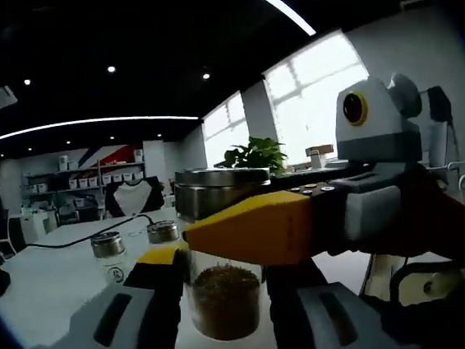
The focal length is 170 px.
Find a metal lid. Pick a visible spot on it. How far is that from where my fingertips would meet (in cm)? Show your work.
Where the fingertips would meet: pixel (222, 238), depth ≈ 12.4 cm
Metal lid: pixel (212, 176), depth ≈ 7.9 cm
Ahead = object depth - fingertip depth = 7.9 - 12.4 = -4.5 cm
Right of the fingertips ≈ -0.4 cm
Down from the fingertips ≈ -4.8 cm
Straight-line distance = sqrt(ahead^2 + right^2 + down^2) = sqrt((-4.5)^2 + (-0.4)^2 + (-4.8)^2) = 6.6 cm
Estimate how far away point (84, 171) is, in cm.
368.7
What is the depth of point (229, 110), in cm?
364.0
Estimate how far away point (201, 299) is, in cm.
8.2
